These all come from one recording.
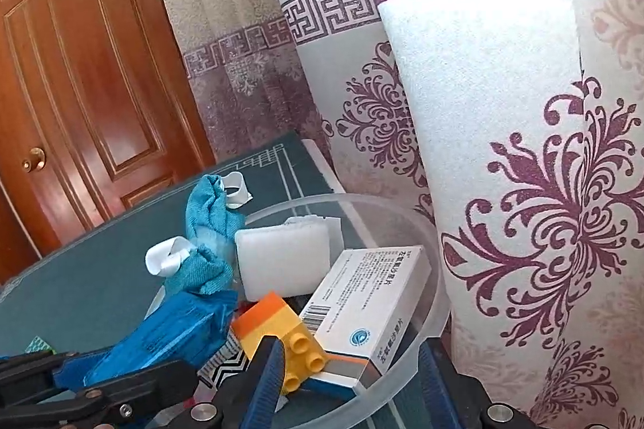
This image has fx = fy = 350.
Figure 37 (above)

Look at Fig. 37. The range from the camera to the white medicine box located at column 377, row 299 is 19.6 cm.
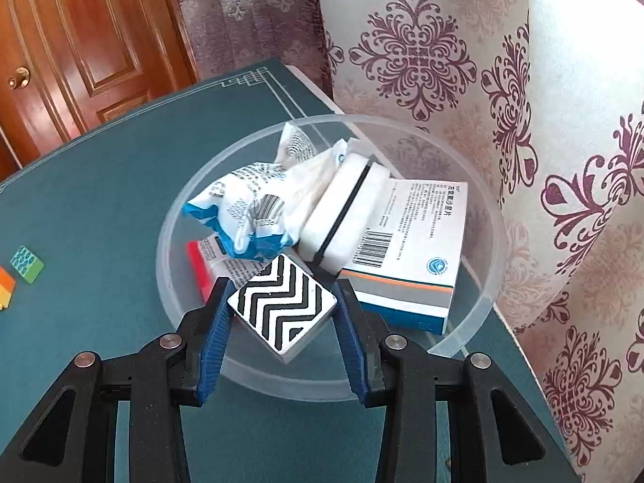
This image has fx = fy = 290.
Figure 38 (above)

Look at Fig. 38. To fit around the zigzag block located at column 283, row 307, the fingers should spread 2.9 cm.
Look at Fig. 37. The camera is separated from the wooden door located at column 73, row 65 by 63.9 cm.
